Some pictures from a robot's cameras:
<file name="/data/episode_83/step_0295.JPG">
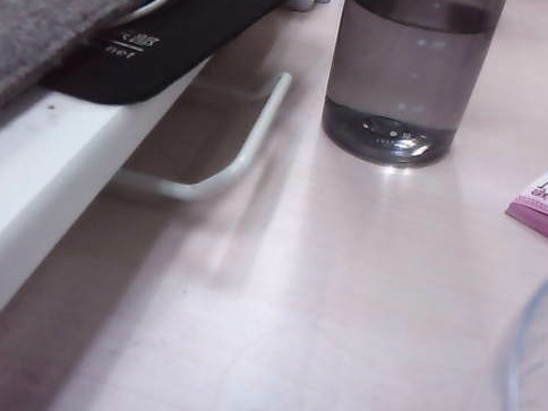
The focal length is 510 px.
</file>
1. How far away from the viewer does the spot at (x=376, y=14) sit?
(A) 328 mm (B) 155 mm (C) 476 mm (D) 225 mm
D
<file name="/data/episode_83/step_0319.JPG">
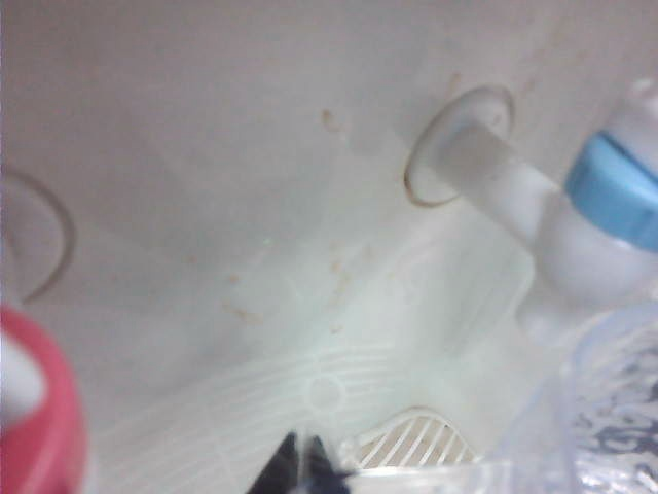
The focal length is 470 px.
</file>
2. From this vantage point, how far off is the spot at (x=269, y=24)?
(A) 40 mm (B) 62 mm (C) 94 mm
B
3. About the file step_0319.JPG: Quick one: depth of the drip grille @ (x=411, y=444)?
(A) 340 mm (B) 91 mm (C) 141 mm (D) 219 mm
D
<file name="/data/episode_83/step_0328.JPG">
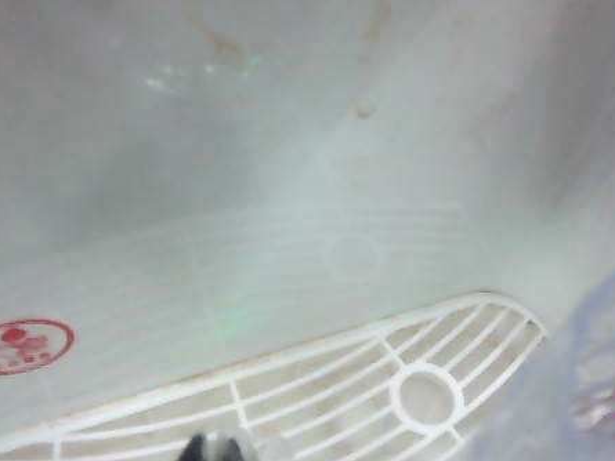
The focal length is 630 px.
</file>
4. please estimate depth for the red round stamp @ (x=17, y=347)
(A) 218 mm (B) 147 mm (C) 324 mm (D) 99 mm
B
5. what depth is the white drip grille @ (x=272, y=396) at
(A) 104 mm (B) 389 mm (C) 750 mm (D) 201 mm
D
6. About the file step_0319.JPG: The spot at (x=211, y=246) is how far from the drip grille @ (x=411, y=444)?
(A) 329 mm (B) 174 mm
B
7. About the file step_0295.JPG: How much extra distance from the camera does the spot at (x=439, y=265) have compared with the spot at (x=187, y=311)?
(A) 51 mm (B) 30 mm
B
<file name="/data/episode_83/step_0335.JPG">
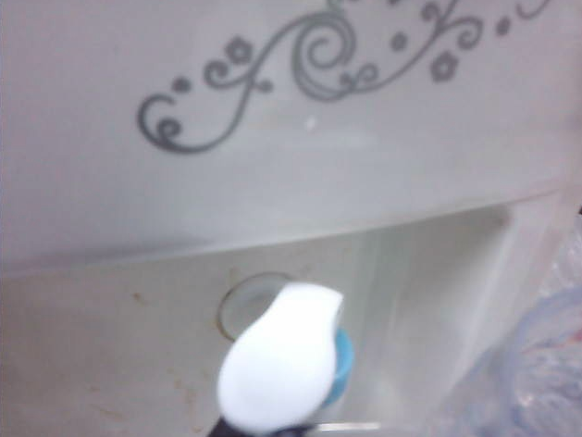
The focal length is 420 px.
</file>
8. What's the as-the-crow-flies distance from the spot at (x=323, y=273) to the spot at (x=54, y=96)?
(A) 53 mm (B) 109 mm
B
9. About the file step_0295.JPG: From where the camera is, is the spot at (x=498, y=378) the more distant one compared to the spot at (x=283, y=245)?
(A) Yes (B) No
B
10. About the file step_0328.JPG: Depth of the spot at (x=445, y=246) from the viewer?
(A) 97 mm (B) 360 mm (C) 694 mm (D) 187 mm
D
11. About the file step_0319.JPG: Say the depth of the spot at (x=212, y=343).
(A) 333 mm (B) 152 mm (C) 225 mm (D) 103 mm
D
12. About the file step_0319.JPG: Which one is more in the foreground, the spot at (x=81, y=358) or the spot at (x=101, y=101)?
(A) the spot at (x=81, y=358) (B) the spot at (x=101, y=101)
B
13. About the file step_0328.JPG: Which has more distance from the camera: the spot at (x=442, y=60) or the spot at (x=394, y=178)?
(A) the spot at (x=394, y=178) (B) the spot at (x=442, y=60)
A
